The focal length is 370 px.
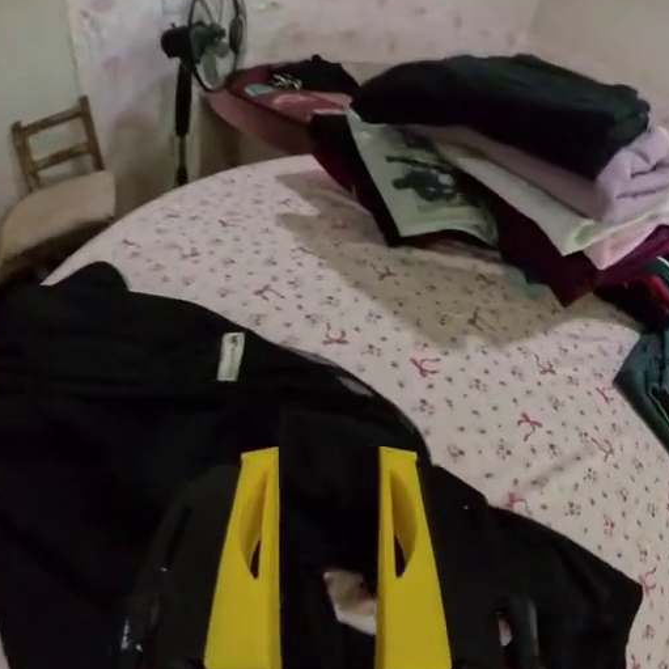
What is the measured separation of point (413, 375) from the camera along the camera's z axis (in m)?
0.32

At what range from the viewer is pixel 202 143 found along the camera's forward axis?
1.45 metres

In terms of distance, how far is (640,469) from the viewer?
0.29 metres

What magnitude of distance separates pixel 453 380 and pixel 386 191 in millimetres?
241

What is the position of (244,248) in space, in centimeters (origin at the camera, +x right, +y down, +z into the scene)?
(-10.4, -10.5, 43.3)

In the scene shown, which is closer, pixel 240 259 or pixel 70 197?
pixel 240 259

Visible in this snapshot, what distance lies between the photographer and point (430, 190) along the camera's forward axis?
429 millimetres

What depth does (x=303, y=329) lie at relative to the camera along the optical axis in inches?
13.67

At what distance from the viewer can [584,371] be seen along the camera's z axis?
36.9 centimetres

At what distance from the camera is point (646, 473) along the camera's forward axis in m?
0.29

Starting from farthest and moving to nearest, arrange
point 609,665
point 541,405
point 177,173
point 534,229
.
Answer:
point 177,173 → point 534,229 → point 541,405 → point 609,665

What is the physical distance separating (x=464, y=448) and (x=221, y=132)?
1.63 m

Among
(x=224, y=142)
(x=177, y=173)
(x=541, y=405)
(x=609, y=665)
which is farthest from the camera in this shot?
(x=224, y=142)

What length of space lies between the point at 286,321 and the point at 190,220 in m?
0.24

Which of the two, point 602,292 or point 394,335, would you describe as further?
point 602,292

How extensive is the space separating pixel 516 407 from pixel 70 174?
1.69 m

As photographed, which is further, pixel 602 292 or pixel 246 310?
pixel 602 292

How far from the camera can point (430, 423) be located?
29.0cm

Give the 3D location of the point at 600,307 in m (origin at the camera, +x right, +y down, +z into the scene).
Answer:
(0.386, -0.068, 0.472)

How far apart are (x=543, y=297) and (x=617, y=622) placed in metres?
0.39

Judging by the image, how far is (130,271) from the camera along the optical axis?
39.1cm

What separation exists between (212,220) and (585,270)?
0.46 m

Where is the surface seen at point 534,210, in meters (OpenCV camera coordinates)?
(0.207, -0.143, 0.359)
